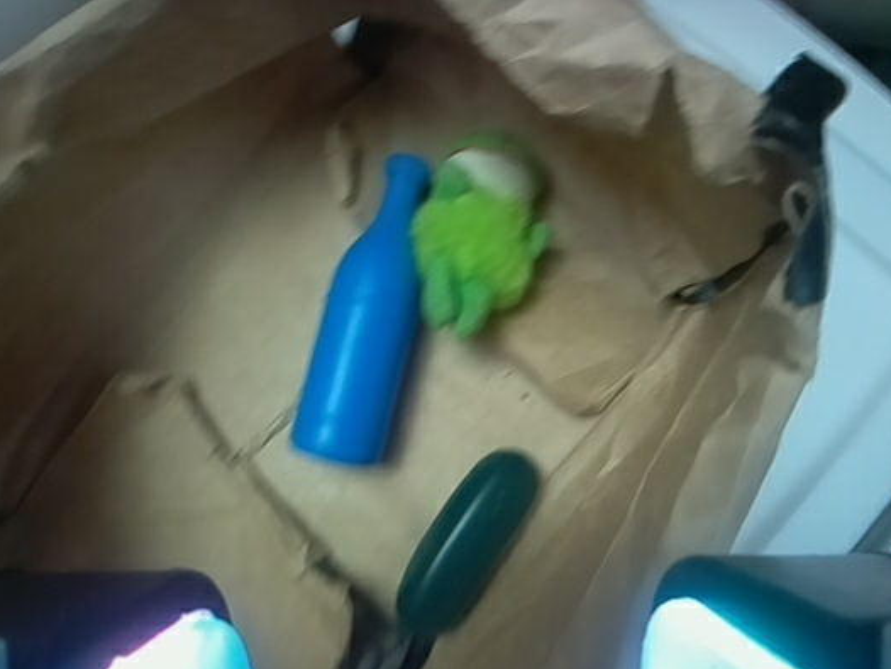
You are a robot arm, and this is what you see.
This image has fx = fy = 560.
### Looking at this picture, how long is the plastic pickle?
7.6 cm.

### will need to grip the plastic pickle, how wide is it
2.8 cm.

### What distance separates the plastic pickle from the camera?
18.9 cm.

